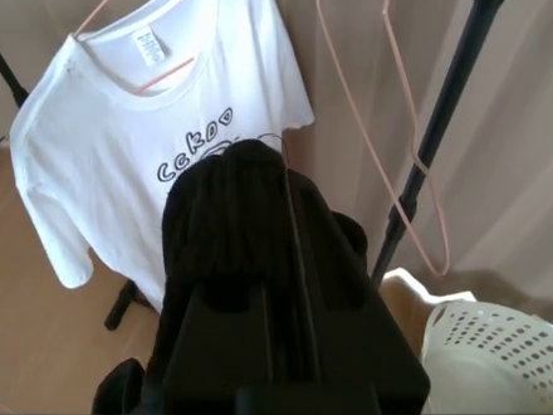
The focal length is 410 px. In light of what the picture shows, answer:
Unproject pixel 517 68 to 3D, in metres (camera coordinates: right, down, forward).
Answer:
(0.382, -0.222, 0.680)

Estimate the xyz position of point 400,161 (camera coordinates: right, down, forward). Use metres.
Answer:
(0.271, -0.101, 0.927)

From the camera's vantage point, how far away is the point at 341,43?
723mm

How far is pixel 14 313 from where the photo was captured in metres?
1.387

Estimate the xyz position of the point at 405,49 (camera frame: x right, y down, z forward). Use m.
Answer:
(0.217, -0.268, 0.708)

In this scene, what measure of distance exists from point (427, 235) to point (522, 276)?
255 mm

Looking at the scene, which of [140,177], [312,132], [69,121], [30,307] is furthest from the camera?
[30,307]

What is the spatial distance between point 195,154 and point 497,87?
0.520 meters

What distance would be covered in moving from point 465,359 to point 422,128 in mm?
792

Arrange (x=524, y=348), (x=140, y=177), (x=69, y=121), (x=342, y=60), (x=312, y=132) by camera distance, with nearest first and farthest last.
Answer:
(x=69, y=121) < (x=140, y=177) < (x=342, y=60) < (x=312, y=132) < (x=524, y=348)

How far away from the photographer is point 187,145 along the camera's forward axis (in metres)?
0.661

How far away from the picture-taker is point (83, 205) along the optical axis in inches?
21.33

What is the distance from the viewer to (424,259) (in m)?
1.250

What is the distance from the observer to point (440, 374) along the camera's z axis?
1236 mm

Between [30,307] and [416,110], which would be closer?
[416,110]

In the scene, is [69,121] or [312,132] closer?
[69,121]

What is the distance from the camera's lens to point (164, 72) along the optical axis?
549mm

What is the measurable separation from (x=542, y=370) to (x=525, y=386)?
0.337ft

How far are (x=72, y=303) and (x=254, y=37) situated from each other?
1.215 m

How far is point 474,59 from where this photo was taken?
14.93 inches

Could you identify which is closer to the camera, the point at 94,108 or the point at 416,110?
the point at 94,108

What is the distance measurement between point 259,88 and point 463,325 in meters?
0.846

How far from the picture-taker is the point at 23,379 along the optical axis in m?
1.262
